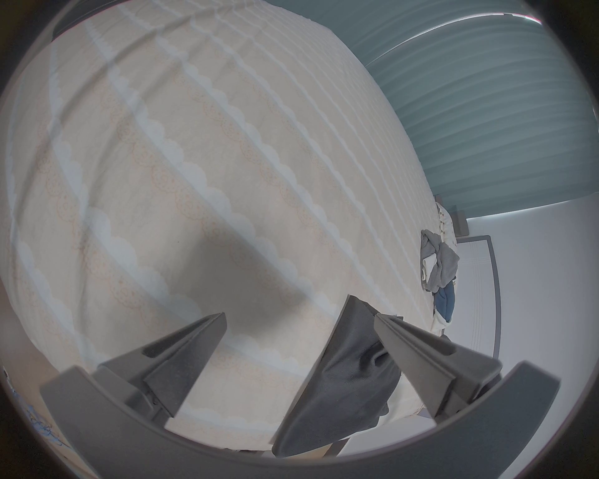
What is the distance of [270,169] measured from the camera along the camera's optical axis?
15.2 cm

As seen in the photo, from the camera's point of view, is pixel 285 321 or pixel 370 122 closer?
pixel 285 321

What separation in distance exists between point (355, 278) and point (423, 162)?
1576 mm

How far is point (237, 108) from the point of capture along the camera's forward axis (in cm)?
13.3

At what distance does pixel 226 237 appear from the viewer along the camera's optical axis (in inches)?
4.69

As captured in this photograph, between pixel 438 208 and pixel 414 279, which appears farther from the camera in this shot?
pixel 438 208

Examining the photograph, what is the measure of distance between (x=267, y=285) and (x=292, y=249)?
4.3 centimetres

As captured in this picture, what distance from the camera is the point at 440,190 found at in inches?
48.23

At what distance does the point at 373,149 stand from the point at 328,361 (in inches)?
16.32

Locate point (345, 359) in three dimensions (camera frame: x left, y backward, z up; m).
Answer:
(-0.058, -0.167, -0.147)

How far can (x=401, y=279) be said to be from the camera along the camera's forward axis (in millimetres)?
328

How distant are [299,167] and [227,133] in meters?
0.09

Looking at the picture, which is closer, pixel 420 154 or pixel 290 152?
pixel 290 152

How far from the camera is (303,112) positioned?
0.20 meters

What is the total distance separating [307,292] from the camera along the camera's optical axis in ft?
0.53

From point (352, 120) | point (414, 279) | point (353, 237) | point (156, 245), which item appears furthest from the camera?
point (414, 279)

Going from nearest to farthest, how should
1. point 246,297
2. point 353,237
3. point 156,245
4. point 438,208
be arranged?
point 156,245 → point 246,297 → point 353,237 → point 438,208

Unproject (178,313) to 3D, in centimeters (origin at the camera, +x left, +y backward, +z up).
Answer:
(8.3, -8.9, -5.0)

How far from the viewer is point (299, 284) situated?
15.7cm

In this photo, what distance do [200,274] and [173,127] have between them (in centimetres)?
12.3

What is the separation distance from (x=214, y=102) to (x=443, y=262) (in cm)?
70.5

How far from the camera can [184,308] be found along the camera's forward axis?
93mm

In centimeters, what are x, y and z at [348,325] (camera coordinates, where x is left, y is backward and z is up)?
(-6.0, -17.6, -10.3)
